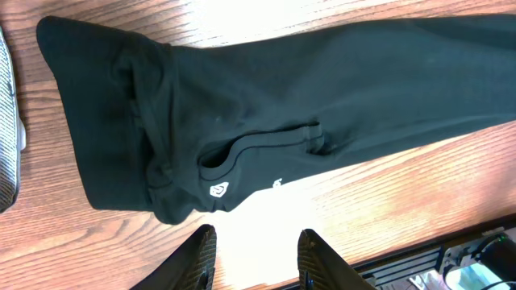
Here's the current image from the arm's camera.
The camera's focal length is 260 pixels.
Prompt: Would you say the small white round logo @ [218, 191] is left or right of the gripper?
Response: Left

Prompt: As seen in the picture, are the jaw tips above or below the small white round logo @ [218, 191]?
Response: Below

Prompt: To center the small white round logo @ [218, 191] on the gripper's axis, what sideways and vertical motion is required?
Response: Left 0.043 m and down 0.094 m

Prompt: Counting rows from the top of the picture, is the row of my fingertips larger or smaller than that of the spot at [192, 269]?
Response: Smaller

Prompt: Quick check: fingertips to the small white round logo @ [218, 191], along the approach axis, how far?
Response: 0.158 m

